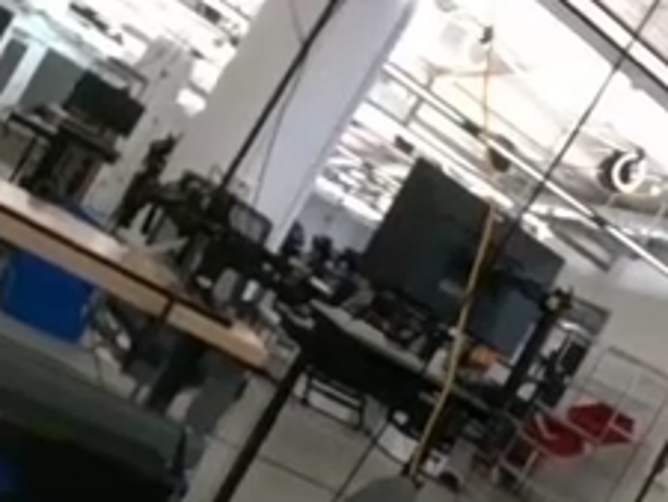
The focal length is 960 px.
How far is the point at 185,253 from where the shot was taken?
107.13 inches

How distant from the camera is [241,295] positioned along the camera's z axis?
2773mm

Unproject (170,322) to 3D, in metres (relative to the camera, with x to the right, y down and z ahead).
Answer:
(-0.376, 0.175, 2.384)

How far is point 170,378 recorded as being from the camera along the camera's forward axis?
268.3 centimetres

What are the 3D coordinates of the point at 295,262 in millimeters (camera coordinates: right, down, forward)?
(-98, 38, 2777)

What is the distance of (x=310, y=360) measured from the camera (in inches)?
107.65

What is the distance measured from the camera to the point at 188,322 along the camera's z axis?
2391 millimetres

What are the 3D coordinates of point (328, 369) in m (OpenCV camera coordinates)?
(-0.011, 0.337, 2.743)

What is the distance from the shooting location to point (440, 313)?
2816 millimetres

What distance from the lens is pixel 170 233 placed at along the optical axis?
9.685ft

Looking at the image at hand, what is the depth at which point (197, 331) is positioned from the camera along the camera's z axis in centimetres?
239.3

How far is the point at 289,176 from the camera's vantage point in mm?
3339
